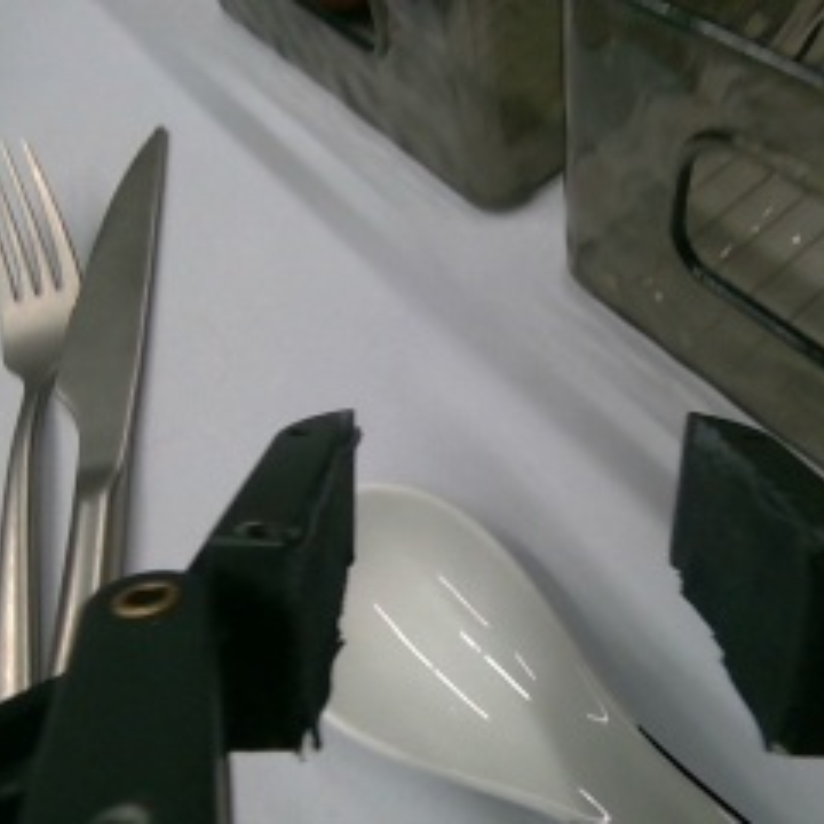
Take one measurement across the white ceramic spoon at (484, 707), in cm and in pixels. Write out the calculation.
Real size ≈ 3.2 cm
Opposite edges: (417, 765), (569, 636)
Size in the image = √((569 − 417)² + (765 − 636)²) = 199 px
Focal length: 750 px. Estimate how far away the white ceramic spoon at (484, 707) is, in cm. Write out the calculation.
Distance from the camera = focal length × real size / size in the image = 750 × 3.2 / 199 = 12.1 cm
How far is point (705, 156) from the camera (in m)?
0.117
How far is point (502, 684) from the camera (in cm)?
12.3
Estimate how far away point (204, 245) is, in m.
0.202
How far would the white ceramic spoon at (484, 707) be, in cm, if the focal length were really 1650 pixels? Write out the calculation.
Distance from the camera = focal length × real size / size in the image = 1650 × 3.2 / 199 = 26.5 cm
